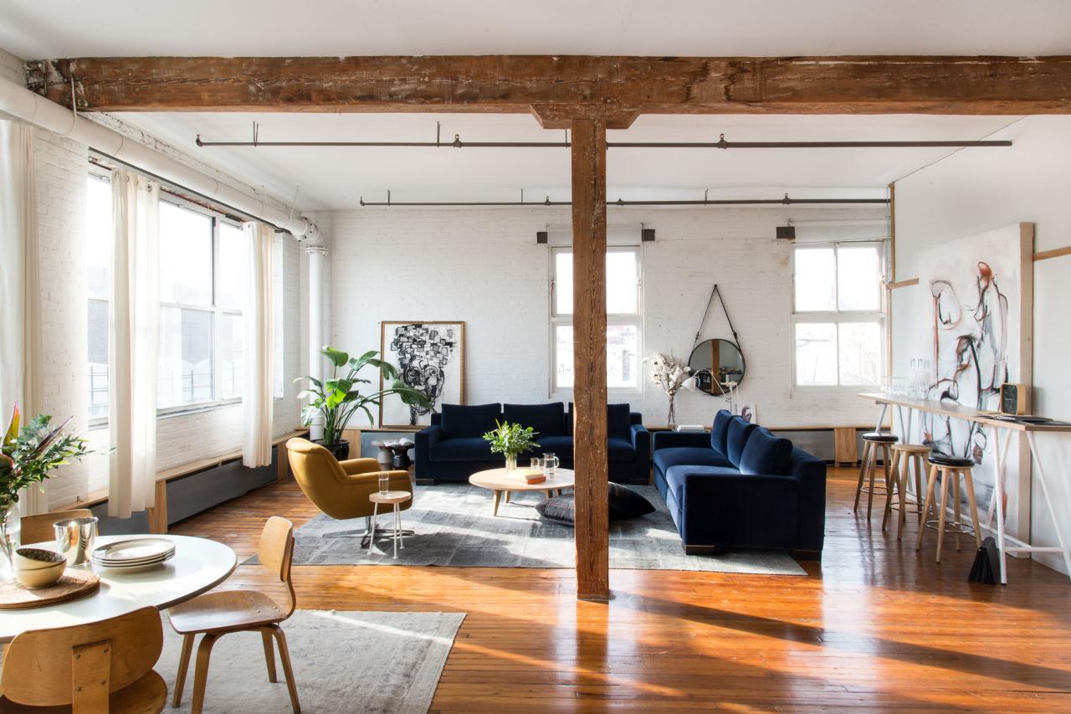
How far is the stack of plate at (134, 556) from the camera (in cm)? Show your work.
Edges: (92, 559), (175, 549)
Actual size ~ 33.0 cm
Apparent size = sqrt((175 - 92)**2 + (559 - 549)**2) = 84 px
Focal length ~ 650 px
Distance = focal length * actual size / apparent size = 650 * 33.0 / 84 = 255.4 cm
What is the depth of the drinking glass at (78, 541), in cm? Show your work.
Edges: (75, 518), (75, 566)
Actual size ~ 18.9 cm
Apparent size = 566 - 518 = 48 px
Distance = focal length * actual size / apparent size = 650 * 18.9 / 48 = 255.9 cm
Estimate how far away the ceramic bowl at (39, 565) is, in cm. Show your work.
Edges: (13, 567), (66, 567)
Actual size ~ 18.6 cm
Apparent size = 66 - 13 = 53 px
Distance = focal length * actual size / apparent size = 650 * 18.6 / 53 = 228.1 cm
